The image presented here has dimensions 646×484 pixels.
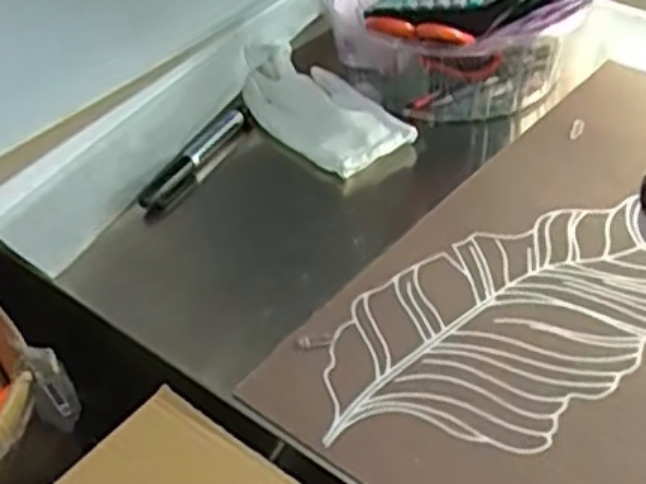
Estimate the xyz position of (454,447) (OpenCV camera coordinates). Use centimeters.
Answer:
(7.3, 11.3, 47.4)

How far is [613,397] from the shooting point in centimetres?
49.8

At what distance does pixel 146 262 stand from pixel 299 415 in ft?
0.751

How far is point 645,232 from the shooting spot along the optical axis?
606mm

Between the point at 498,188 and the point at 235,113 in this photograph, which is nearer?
the point at 498,188

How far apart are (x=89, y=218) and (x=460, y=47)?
0.322m

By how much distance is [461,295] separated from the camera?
22.18 inches

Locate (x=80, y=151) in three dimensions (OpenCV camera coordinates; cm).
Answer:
(-17.9, -6.7, 63.8)

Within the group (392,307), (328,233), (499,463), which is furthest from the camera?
(328,233)

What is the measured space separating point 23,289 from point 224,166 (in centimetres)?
19.9

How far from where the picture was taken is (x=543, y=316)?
1.807ft

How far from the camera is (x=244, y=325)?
56.7cm

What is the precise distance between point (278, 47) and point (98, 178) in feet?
0.709

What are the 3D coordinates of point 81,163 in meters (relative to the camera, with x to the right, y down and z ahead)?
(-0.178, -0.058, 0.640)

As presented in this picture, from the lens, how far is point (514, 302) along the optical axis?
1.831 ft

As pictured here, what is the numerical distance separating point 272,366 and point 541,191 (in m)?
0.259

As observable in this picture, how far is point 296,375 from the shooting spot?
1.690 ft

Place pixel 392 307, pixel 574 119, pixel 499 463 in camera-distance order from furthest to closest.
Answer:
pixel 574 119 → pixel 392 307 → pixel 499 463

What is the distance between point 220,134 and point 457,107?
0.671ft

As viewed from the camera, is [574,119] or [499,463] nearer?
[499,463]

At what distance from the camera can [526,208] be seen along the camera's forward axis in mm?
635

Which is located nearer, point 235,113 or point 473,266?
point 473,266

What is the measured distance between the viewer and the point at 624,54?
89.3 centimetres
